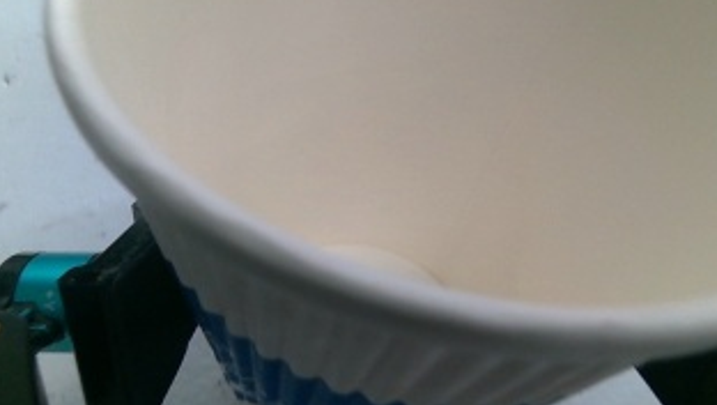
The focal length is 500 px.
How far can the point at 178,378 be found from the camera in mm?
114

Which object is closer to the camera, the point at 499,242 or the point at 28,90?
the point at 499,242

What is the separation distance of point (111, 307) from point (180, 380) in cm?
5.6

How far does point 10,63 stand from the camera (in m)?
0.181

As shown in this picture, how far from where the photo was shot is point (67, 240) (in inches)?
5.34

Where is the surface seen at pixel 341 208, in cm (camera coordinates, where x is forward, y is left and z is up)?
(11.7, 0.4, -0.1)

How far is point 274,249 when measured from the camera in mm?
38

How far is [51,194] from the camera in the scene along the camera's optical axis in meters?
0.143

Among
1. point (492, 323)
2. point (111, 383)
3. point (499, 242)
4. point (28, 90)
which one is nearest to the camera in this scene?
point (492, 323)

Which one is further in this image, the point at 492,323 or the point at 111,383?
the point at 111,383

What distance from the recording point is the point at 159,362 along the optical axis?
0.077m

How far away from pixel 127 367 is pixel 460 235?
0.072m

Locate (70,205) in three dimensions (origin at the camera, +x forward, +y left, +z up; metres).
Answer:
(0.141, 0.083, -0.001)

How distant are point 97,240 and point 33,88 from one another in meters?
0.075

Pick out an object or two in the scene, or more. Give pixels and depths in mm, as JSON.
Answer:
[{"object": "paper cup", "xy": [437, 196], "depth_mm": 111}]

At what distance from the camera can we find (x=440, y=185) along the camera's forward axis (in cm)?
10.8

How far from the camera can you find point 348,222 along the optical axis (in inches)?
4.75

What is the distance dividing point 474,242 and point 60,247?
11.0cm
